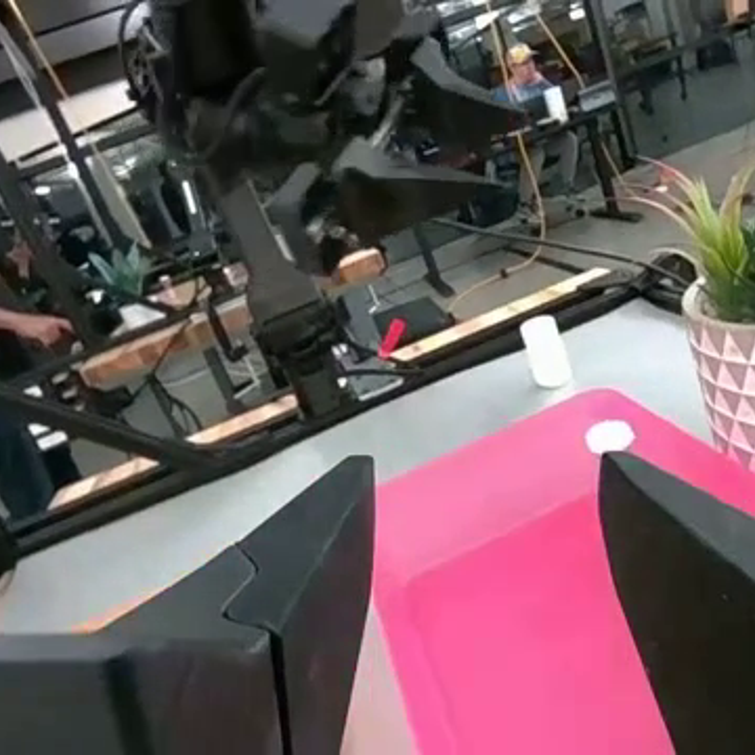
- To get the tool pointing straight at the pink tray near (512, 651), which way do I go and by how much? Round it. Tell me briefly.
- The move is 3 centimeters right and 20 centimeters down.
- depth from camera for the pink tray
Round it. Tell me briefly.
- Around 35 centimeters.
